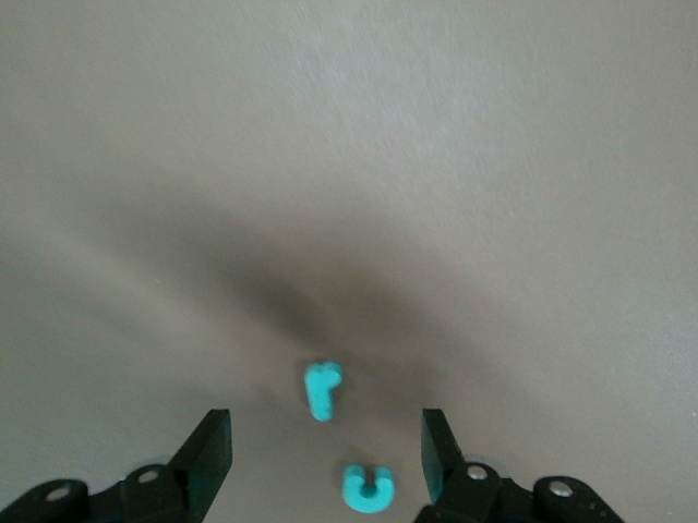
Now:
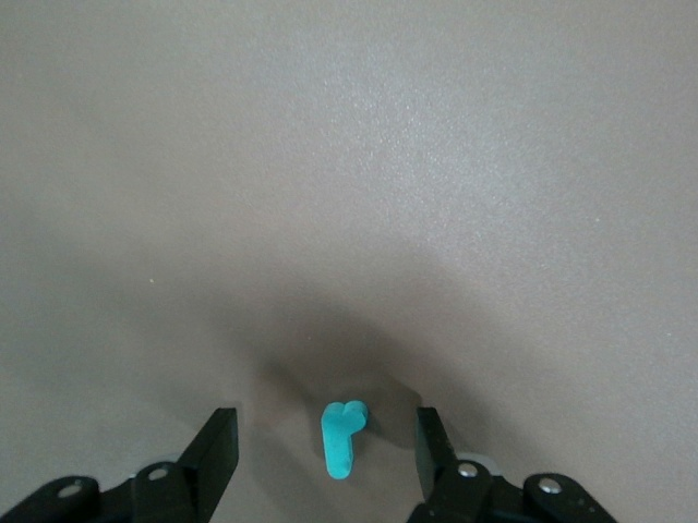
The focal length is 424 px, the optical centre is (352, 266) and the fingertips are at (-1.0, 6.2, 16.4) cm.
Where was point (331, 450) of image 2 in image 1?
[313, 399]
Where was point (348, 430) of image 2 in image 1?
[327, 385]
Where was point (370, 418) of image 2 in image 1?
[344, 375]
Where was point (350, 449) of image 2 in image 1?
[330, 399]
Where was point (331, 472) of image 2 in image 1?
[315, 416]
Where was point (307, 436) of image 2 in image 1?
[291, 388]
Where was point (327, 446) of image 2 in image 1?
[310, 396]
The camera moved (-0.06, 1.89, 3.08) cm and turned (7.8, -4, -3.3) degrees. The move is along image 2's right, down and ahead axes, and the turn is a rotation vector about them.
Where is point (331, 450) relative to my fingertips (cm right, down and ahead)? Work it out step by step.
Match in image 1: (313, 399)
Lens distortion: small
Without the rotation = (313, 399) rotated by (-7.8, 4, 3.3) degrees = (332, 463)
Shift in y = 463 - 450 = 13 px
Pixels from centre = 463 - 266 = 197 px
Depth = (focal length × move down - pixels from centre × move ahead) / shift = (424 × 1.89 - 197 × 3.08) / 13 = (801.36 - 606.76) / 13 = 194.6 / 13 = 15.0 cm
Right of the camera = (x - centre x) × depth / focal length = (331 - 352) × 15.0 / 424 = -0.7 cm
Down from the camera = (y - centre y) × depth / focal length = (450 - 266) × 15.0 / 424 = 6.5 cm
Offset = (right, down, depth) - fingertips = (-0.7, 6.5, 15.0) - (-1.0, 6.2, 16.4) = (0.3, 0.3, -1.4) cm
Is that point where the fingertips would close? yes
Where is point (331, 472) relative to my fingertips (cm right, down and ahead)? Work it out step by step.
Match in image 1: (315, 416)
Lens distortion: small
Without the rotation = (315, 416) rotated by (-7.8, 4, 3.3) degrees = (333, 482)
Shift in y = 482 - 472 = 10 px
Pixels from centre = 482 - 266 = 216 px
Depth = (focal length × move down - pixels from centre × move ahead) / shift = (424 × 1.89 - 216 × 3.08) / 10 = (801.36 - 665.28) / 10 = 136.08 / 10 = 13.6 cm
Right of the camera = (x - centre x) × depth / focal length = (331 - 352) × 13.6 / 424 = -0.7 cm
Down from the camera = (y - centre y) × depth / focal length = (472 - 266) × 13.6 / 424 = 6.6 cm
Offset = (right, down, depth) - fingertips = (-0.7, 6.6, 13.6) - (-1.0, 6.2, 16.4) = (0.3, 0.4, -2.8) cm
Is that point where the fingertips would close? maybe
